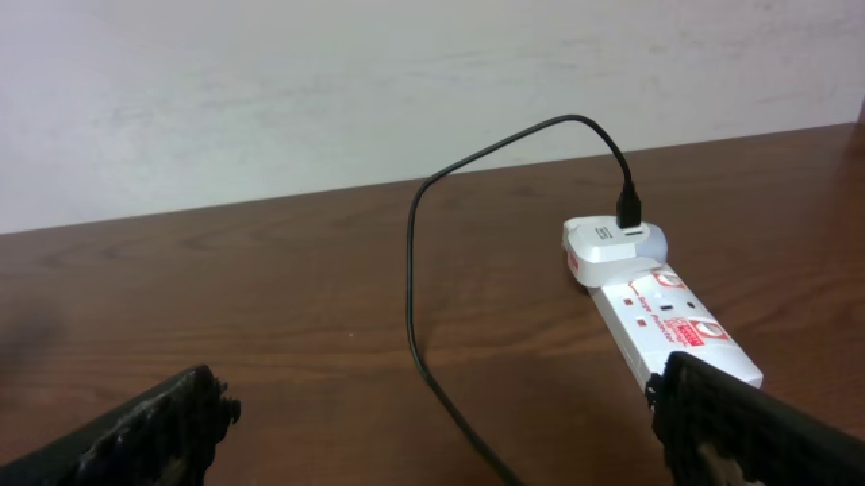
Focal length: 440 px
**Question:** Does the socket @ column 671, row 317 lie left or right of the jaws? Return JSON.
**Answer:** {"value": "right"}

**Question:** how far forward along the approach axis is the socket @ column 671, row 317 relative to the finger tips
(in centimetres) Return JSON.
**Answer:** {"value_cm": 17.2}

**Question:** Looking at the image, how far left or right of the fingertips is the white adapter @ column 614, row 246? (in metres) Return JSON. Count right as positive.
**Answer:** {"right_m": 0.135}

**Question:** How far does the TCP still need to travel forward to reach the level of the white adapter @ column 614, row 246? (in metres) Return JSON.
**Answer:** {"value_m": 0.219}

